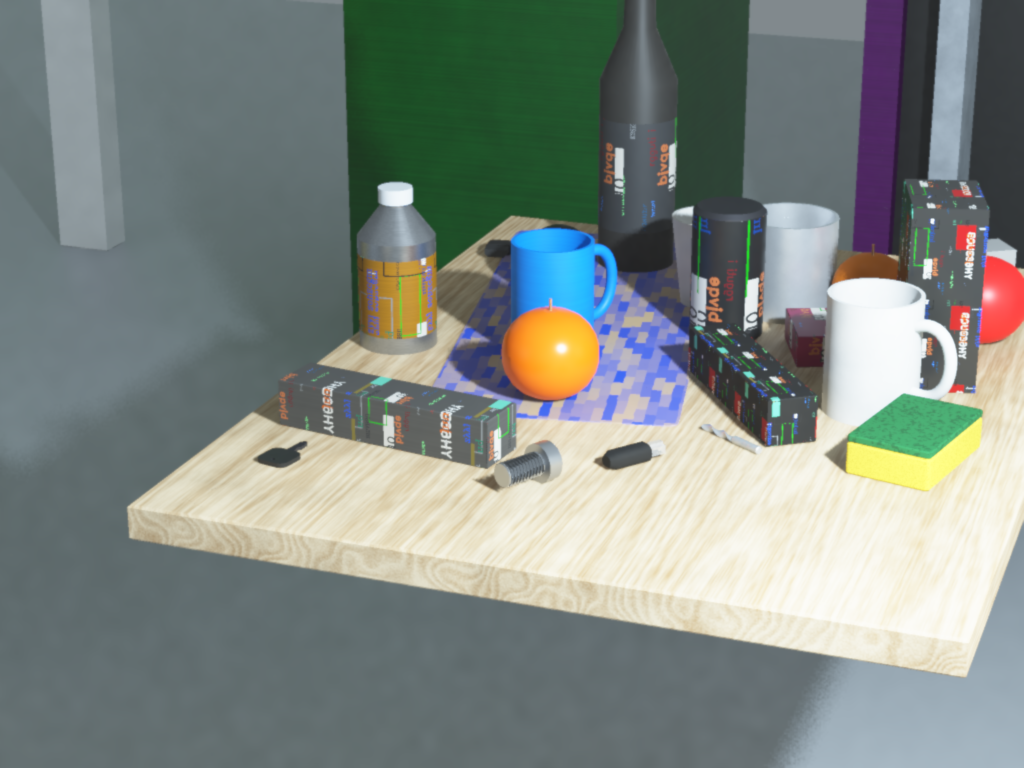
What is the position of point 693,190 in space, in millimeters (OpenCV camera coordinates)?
(328, -349, 3880)

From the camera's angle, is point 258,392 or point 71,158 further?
point 71,158

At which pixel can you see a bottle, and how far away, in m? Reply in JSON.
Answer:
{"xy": [397, 276], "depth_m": 1.882}

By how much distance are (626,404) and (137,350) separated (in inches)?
88.23

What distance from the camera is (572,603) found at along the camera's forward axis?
1497 mm

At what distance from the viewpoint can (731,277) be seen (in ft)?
6.228

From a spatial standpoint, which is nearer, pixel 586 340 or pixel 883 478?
pixel 883 478

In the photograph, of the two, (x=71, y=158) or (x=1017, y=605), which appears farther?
(x=71, y=158)

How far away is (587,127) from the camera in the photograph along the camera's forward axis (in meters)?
3.405

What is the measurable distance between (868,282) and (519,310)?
1.000 feet

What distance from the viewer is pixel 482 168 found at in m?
3.493

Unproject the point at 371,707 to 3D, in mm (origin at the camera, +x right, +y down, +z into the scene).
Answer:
(-175, 402, 2675)

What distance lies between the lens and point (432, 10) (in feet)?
11.257

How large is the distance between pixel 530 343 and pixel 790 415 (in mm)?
222

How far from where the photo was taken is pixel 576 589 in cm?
149.2

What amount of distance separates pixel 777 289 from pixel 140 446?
172.8cm

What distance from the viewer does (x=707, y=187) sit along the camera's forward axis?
3.970 metres

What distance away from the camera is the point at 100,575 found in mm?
3026
